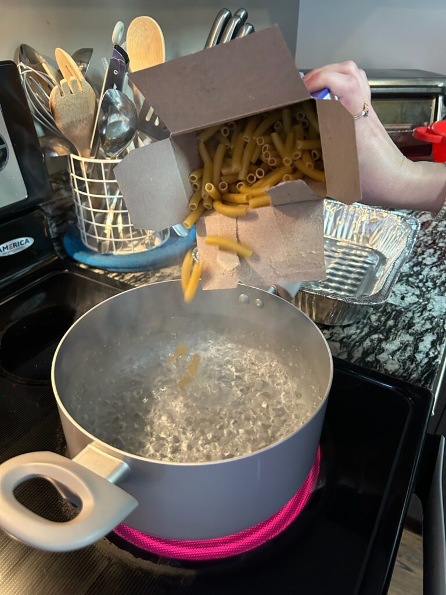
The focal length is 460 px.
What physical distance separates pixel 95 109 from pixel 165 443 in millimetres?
438

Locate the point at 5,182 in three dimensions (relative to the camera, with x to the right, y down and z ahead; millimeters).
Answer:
(-273, -145, 575)

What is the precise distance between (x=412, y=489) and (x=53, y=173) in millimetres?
720

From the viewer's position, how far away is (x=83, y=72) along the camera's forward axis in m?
0.72

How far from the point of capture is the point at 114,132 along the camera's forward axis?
0.62 m

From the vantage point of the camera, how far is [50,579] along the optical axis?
34 centimetres

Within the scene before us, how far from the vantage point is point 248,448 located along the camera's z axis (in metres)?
0.42

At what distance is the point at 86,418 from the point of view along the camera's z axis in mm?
459

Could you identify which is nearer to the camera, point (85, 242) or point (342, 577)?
point (342, 577)

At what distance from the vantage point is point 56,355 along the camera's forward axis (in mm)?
376

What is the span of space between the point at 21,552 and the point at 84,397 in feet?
0.51

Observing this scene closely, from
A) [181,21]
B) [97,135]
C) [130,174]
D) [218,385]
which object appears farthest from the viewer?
[181,21]

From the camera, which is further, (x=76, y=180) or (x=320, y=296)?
(x=76, y=180)

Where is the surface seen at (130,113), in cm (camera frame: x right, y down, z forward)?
(-12, -24, 61)

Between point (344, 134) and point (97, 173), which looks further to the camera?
point (97, 173)

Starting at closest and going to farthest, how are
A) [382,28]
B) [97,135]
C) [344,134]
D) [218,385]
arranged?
[344,134] < [218,385] < [97,135] < [382,28]

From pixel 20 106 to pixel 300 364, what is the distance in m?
0.45

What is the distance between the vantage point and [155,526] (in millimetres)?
337

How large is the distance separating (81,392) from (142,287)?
0.13m

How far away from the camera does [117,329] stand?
19.8 inches

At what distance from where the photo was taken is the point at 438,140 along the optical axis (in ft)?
2.75

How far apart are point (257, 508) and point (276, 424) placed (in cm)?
12

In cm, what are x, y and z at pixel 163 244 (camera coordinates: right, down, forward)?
(-10, -8, 73)
